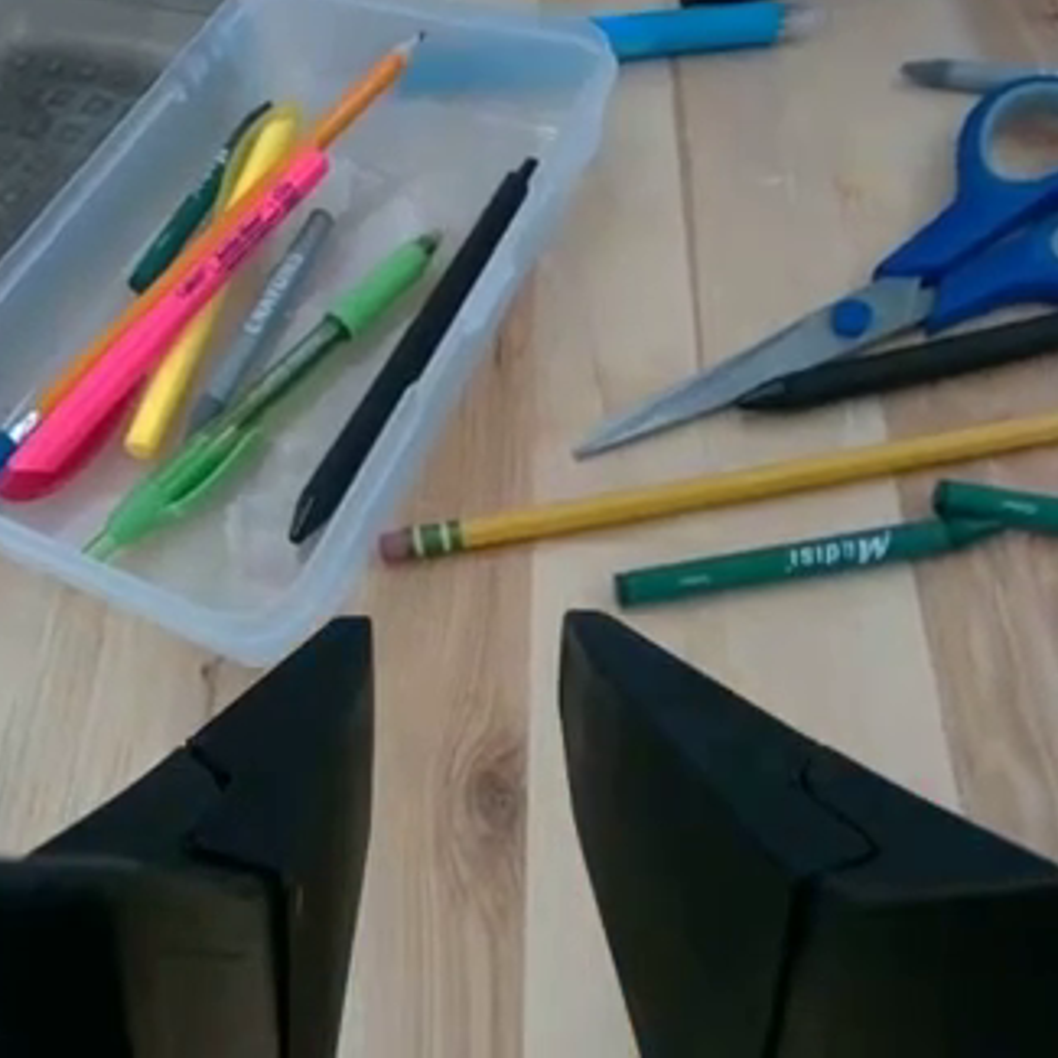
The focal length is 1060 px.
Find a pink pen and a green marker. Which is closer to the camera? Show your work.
Pink pen: pixel (66, 434), depth: about 29.3 cm
Green marker: pixel (906, 542), depth: about 24.3 cm
Depths: 24.3 < 29.3
Answer: green marker
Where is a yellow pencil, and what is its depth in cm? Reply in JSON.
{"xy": [828, 470], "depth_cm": 25.7}
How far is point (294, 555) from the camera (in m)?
0.273
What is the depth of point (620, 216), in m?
0.322
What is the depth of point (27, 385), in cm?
30.9
